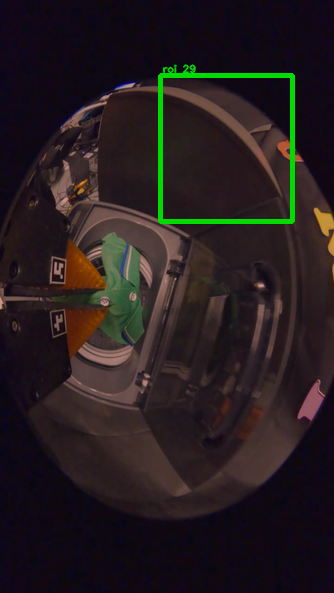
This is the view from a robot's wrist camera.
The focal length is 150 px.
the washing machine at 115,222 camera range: 0.250 m
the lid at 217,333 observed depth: 0.166 m
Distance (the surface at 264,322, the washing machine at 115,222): 0.314 m
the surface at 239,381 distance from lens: 0.115 m
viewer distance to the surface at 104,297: 0.133 m
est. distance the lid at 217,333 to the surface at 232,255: 0.107 m
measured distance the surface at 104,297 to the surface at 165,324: 0.162 m
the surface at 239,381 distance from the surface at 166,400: 0.147 m
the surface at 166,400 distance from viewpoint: 0.205 m
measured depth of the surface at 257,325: 0.118 m
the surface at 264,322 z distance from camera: 0.111 m
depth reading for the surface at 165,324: 0.273 m
